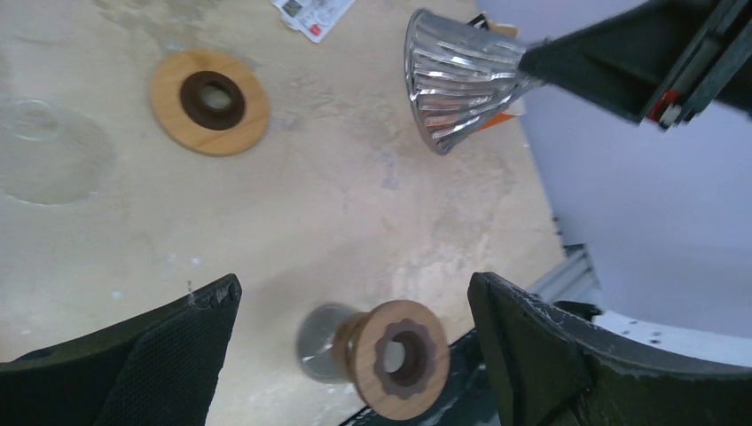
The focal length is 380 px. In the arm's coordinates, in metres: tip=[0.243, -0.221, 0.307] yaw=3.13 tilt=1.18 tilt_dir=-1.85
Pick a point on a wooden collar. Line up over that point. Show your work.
Wooden collar: at (395, 358)
Spot straight below the gripper: (217, 306)
Error right in the picture ≈ 0.140 m
Error up in the picture ≈ -0.048 m
Picture right, in the arm's axes = (cos(yaw), sin(yaw)) = (cos(3.13), sin(3.13)) = (-1.000, 0.012)
Picture up, in the arm's axes = (-sin(yaw), cos(yaw)) = (-0.012, -1.000)
Move = error right · picture right + error up · picture up = 0.140 · (-1.000, 0.012) + (-0.048) · (-0.012, -1.000) = (-0.139, 0.050) m
Goal = tip + move = (0.243, -0.221) + (-0.139, 0.050) = (0.104, -0.171) m
Distance to move = √((-0.139)² + 0.050²) = 0.148 m
Lined up before the move (within 0.02 m)? 0.148 ≥ 0.02, so no
